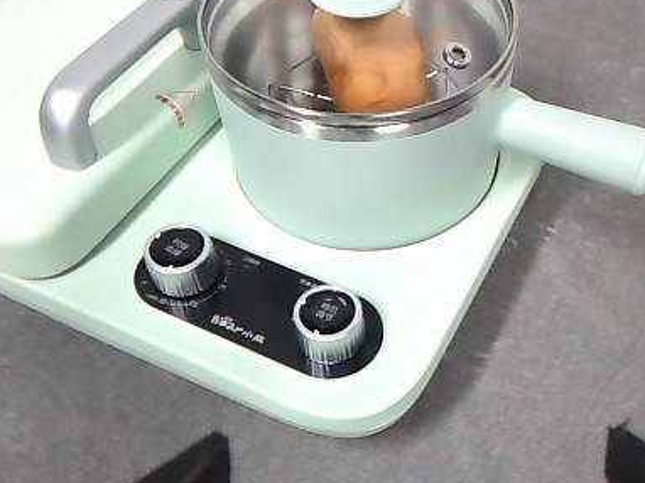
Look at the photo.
Query: Tell me the distance from the viewpoint to the small steamer at <355, 174>. Answer in mm. Number only.
Result: 360
Query: Tell me the distance from the viewpoint to the surface at <66, 102>. Answer in mm. Number only.
Result: 390
Query: Tell me the distance from the viewpoint to the orange-brown potato at <372, 63>. Answer in mm. Number only.
Result: 375
Query: Tell me the distance from the viewpoint to the surface at <17, 162>. Answer in mm. Number only.
Result: 413
